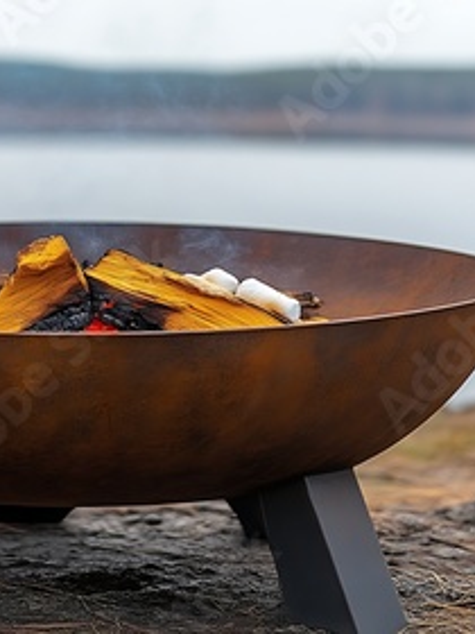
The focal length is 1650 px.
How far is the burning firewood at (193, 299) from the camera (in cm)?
265.4
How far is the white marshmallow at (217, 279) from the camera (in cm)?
282.8
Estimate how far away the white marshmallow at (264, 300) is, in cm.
274.8
